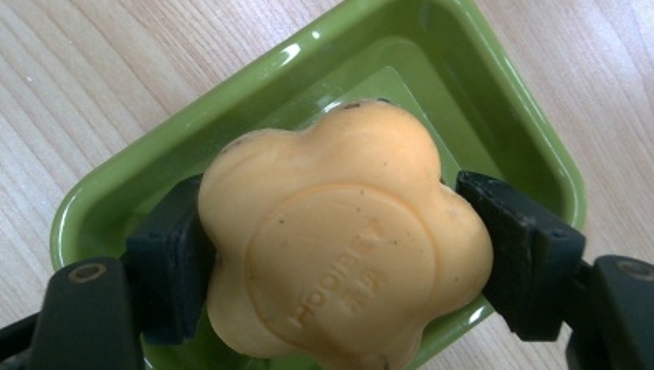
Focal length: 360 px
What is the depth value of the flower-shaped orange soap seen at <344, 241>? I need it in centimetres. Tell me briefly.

About 6.0 cm.

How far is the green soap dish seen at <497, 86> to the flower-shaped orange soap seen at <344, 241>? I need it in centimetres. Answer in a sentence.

They're about 6.6 cm apart.

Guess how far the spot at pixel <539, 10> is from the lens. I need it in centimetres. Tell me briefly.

About 13.5 cm from the camera.

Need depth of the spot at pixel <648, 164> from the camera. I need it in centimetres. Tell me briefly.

14.1 cm, roughly.

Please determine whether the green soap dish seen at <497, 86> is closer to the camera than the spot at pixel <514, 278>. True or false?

false

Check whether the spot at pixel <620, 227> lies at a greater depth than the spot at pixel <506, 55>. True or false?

true

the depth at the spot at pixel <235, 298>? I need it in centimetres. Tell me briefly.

Roughly 6.8 cm.

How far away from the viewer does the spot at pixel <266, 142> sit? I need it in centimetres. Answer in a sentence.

It's roughly 6.7 cm from the lens.

